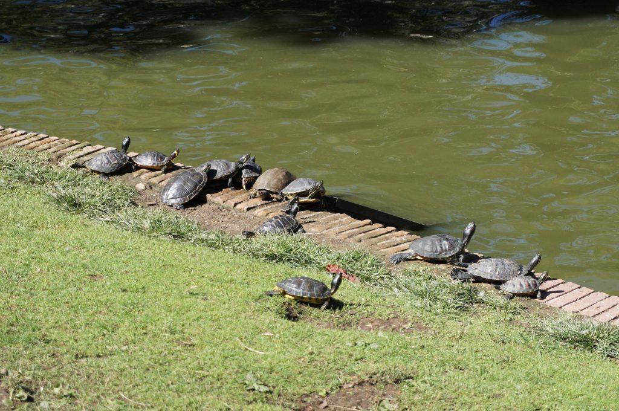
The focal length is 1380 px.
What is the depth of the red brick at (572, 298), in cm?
1157.8
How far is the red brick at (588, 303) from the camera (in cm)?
1135.9
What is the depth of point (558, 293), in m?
11.820
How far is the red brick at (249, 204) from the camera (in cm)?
1500.8
